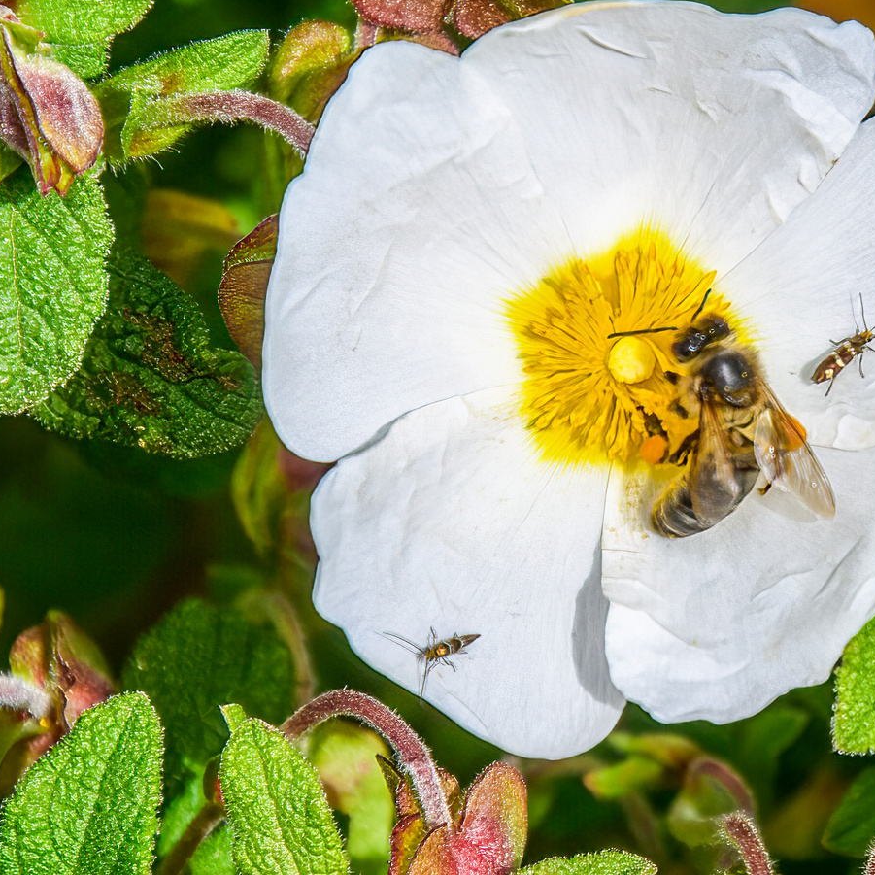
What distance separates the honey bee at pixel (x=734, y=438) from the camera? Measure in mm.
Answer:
120 millimeters
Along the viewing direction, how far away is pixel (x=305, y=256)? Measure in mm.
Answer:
111 millimeters
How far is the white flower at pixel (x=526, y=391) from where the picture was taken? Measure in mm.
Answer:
126 millimeters
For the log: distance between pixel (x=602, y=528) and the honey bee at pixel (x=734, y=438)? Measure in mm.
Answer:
10 millimeters
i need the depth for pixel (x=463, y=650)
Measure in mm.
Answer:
118 millimeters
